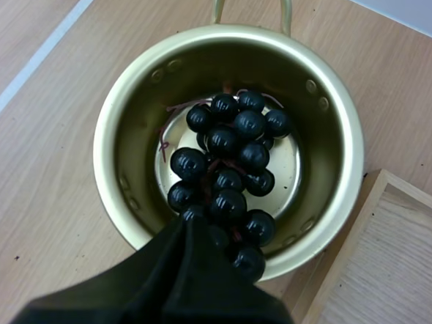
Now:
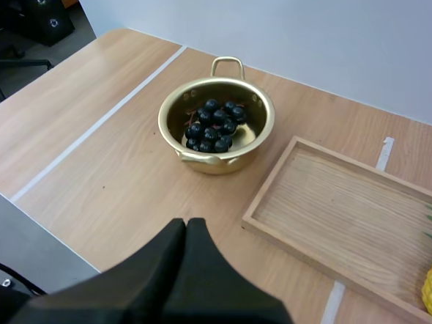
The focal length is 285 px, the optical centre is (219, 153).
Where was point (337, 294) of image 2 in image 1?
out of view
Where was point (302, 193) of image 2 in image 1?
[386, 296]
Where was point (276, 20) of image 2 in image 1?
out of view
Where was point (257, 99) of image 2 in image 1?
[318, 92]
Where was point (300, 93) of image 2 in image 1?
[388, 44]
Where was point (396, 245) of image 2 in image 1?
out of view
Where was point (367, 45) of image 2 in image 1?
out of view
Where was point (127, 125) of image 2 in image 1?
[52, 114]
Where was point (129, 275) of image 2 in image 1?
on the gripper
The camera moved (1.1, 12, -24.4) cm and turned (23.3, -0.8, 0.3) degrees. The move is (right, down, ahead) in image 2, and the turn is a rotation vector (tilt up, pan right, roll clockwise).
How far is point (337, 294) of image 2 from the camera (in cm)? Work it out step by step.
Same point in image 1: out of view, so can't triangulate
Depth ≈ 31.7 cm
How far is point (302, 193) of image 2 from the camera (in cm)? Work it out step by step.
Same point in image 1: (386, 296)
Lens distortion: small
With the camera's turn undone = (386, 296) rotated by (-23.3, 0.8, -0.3) degrees = (460, 494)
Shift in y = 494 − 193 = 301 px
Pixels from centre = 494 − 153 = 341 px
Depth = (focal length × move down − pixels from centre × move ahead) / shift = (285 × 12 − 341 × (-24.4)) / 301 = (3420 − (-8320.4)) / 301 = 11740.4 / 301 = 39.0 cm
